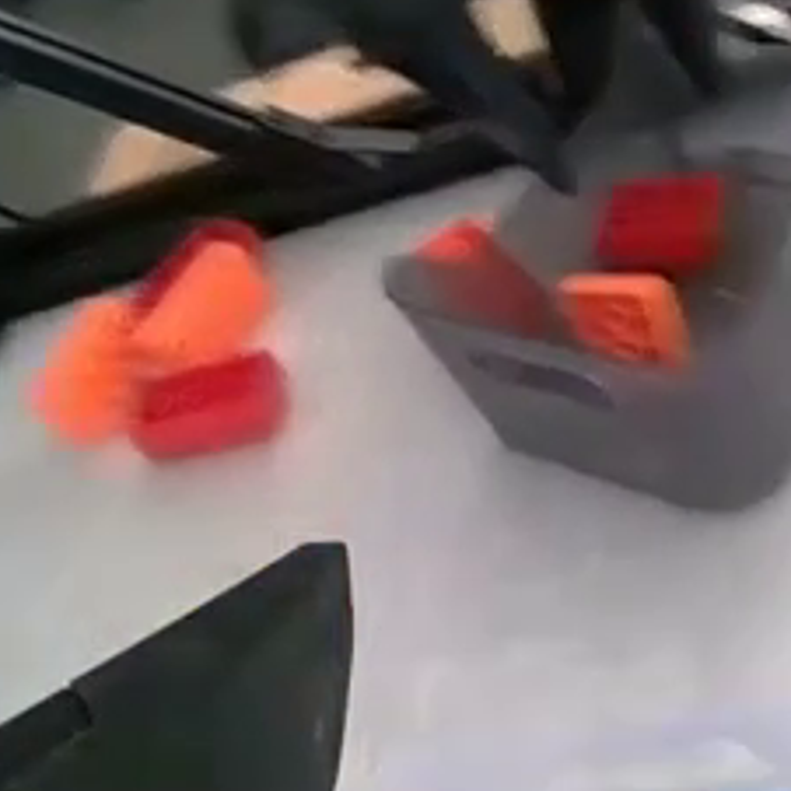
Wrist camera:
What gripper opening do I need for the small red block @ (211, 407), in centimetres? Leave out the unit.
3.6
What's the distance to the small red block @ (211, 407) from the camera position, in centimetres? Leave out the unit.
47.2
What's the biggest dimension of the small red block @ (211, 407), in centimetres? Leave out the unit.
6.8
